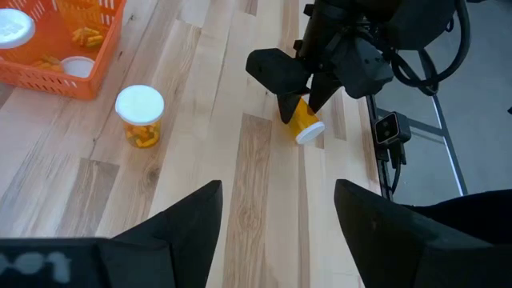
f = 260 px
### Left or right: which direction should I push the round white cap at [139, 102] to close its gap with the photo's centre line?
right

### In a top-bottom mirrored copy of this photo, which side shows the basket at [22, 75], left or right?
left

